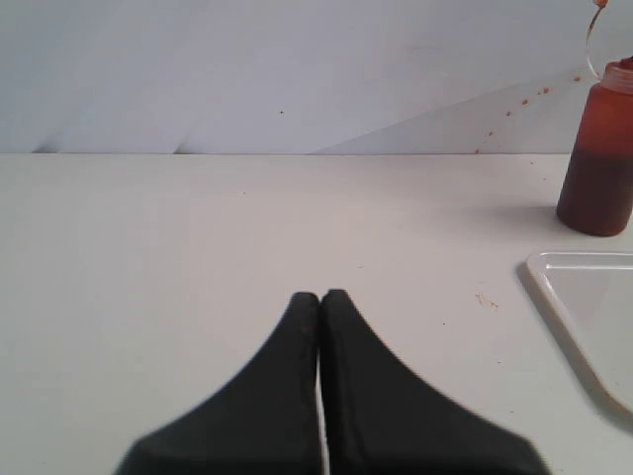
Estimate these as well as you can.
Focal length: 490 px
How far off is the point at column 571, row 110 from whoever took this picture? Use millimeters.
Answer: ~670 mm
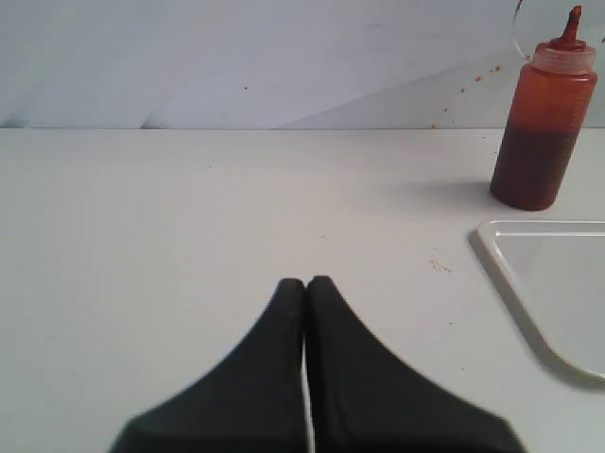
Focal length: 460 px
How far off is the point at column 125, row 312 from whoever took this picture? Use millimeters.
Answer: ~364 mm
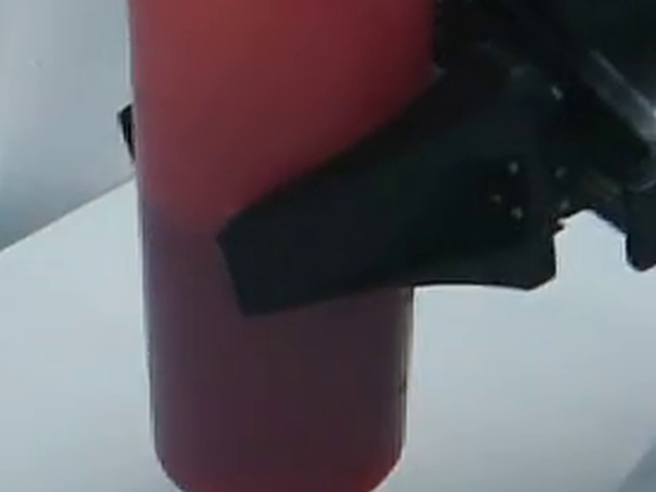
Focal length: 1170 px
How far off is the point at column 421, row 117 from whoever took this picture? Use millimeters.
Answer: ~237 mm
